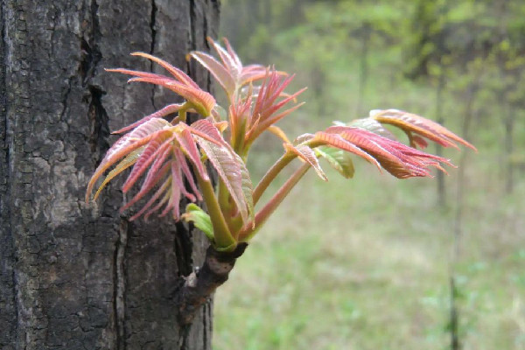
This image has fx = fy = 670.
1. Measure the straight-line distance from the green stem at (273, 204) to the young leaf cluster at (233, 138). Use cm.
approximately 2.5 centimetres
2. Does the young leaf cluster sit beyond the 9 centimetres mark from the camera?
yes
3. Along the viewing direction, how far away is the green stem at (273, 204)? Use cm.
approximately 21.6 centimetres
